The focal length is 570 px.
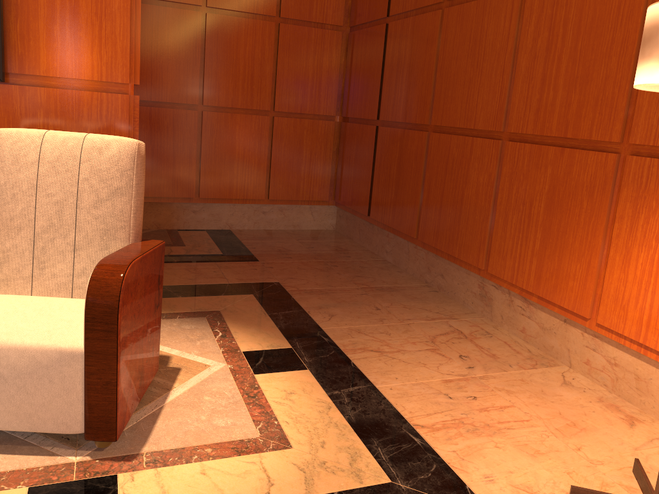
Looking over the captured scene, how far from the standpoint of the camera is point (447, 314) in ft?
11.1

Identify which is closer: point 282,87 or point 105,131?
point 105,131

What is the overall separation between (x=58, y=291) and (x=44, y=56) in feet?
3.48

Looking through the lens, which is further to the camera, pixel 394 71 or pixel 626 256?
pixel 394 71

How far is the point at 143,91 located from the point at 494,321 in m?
3.27

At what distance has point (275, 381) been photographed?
7.82ft

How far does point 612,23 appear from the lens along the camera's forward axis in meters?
2.48

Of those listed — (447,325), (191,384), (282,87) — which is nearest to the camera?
(191,384)

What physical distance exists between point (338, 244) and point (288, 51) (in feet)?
5.74

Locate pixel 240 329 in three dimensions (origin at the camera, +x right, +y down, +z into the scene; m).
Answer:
(-0.45, 0.53, 2.91)

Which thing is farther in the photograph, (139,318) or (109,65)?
(109,65)

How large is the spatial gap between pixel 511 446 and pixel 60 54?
7.93 ft

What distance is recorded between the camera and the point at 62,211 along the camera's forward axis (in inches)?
81.8

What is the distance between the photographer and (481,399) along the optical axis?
7.79ft

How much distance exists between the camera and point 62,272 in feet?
6.85

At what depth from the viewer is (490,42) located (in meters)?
3.27

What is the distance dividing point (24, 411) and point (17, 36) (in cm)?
156

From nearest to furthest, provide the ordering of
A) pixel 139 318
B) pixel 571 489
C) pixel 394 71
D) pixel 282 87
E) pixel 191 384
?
pixel 571 489 → pixel 139 318 → pixel 191 384 → pixel 394 71 → pixel 282 87

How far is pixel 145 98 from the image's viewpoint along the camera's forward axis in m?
4.67

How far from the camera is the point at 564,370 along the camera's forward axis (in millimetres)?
2727

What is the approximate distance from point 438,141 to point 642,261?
66.7 inches

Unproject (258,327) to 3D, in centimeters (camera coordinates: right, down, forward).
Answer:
(-37, 53, 295)

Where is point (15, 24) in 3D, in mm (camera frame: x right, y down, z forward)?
(-1316, -837, 2392)
